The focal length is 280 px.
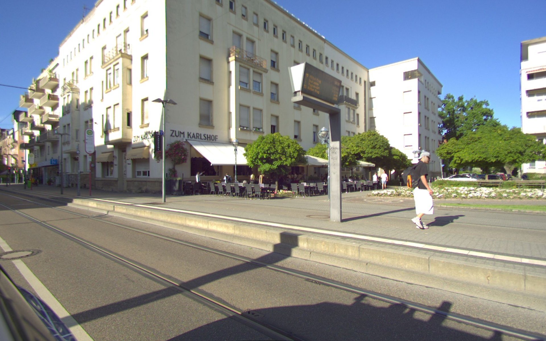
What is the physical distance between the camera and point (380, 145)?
29792 mm

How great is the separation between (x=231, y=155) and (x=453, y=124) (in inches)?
2402

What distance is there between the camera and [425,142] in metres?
46.7

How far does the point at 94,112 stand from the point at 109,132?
7.37m

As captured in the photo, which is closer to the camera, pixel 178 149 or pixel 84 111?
pixel 178 149

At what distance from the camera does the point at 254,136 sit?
25518 mm

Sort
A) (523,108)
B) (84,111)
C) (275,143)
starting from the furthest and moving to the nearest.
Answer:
(523,108), (84,111), (275,143)

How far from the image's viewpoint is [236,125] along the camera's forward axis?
78.6 feet

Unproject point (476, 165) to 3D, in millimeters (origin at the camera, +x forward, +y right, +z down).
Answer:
(28801, 21114, -403)

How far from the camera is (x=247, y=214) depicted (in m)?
8.76

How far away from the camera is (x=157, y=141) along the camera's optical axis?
20.0 m

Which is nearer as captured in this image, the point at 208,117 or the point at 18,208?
the point at 18,208

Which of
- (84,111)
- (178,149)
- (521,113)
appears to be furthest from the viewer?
(521,113)

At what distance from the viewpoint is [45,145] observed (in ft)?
157

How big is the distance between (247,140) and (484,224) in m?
19.6

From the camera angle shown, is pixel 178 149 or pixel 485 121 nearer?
pixel 178 149

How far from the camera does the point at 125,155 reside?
25.2 meters

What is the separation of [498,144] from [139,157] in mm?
31716

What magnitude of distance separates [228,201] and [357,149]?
20134mm

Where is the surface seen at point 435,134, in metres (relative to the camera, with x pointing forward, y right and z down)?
(51.90, 30.57, -6.17)

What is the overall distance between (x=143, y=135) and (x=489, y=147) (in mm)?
30805

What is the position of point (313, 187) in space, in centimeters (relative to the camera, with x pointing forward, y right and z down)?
(1853, 291, 115)

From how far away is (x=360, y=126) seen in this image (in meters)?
45.1
